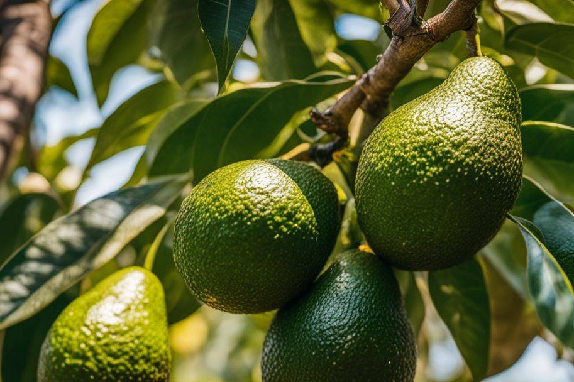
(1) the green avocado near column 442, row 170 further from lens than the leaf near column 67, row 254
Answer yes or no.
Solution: no
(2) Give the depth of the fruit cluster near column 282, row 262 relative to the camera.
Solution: about 14.5 in
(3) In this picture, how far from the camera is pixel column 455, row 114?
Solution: about 13.9 in
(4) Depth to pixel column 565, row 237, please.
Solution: about 13.9 in
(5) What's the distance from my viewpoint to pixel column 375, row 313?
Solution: about 14.7 in
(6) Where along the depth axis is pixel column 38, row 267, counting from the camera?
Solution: about 16.4 in
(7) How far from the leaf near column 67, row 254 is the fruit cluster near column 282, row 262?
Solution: about 5.0 in
